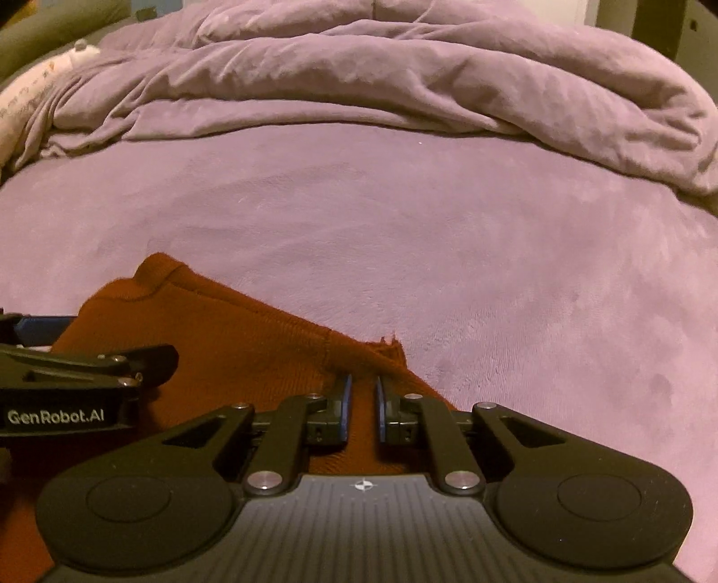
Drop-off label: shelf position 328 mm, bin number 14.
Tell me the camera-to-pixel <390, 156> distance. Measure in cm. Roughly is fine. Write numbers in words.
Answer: Twenty-eight centimetres.
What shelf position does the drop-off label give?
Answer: The label gives a shelf position of 328 mm.
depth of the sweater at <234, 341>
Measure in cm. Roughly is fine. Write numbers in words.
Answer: Thirteen centimetres.
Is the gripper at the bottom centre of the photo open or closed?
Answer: Nearly closed, small gap
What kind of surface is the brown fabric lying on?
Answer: A soft pinkish-purple bed cover
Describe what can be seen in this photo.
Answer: A dark gripper with two jaws is over a piece of rust-brown fabric. Part of a second black device labelled GenRobot.AI is at the left edge, also by the fabric. Behind them is a soft pinkish-purple cover, bunched into thick folds towards the back.
